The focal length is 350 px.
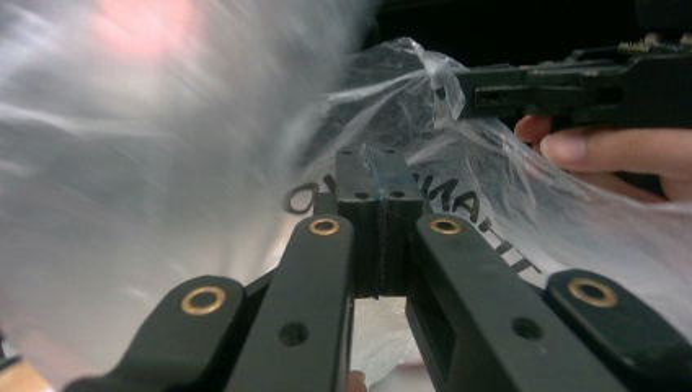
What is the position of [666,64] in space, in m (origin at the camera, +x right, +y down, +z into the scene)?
(0.130, -0.053, 0.142)

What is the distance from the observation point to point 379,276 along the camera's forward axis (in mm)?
93

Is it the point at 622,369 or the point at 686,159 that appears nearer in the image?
the point at 622,369

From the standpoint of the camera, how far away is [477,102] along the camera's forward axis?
17.1 centimetres

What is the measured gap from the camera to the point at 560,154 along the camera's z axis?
16.6 cm

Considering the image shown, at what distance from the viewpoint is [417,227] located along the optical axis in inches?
3.12

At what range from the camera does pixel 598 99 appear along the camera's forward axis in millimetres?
154

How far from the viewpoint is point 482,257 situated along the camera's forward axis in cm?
6.8

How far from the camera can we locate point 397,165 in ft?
0.362

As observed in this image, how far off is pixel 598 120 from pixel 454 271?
0.138 m

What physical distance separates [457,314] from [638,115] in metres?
0.152

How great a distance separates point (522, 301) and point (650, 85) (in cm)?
14.8

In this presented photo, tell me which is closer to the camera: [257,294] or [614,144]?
[257,294]

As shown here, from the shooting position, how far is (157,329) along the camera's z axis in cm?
5.4

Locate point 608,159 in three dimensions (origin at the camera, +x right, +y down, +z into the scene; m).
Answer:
(0.120, -0.017, 0.160)

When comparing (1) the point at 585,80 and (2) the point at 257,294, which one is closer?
(2) the point at 257,294

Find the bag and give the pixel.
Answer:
[490,172]

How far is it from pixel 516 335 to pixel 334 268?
3.1 centimetres
